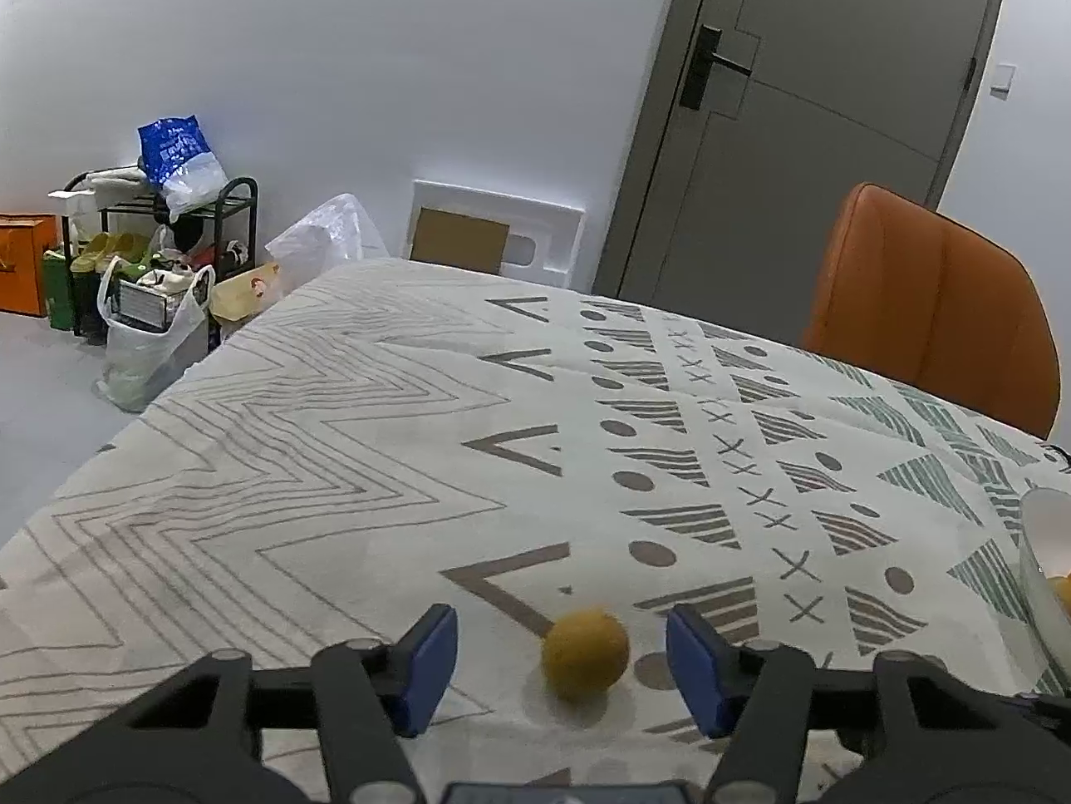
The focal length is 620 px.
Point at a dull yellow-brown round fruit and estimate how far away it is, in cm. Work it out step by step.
Position in the image: (587, 648)
Opposite edges: (542, 669), (626, 636)
Size in pixels = sqrt((626 - 542)^2 + (669 - 636)^2) = 90 px
True size: about 2.7 cm
Depth = focal length * true size / size in pixels = 620 * 2.7 / 90 = 18.6 cm
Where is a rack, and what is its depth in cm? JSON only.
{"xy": [236, 198], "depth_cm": 143.6}
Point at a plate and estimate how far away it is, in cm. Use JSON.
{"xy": [1067, 532], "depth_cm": 29.4}
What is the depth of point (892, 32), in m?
1.163
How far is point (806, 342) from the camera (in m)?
0.627
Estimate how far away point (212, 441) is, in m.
0.224
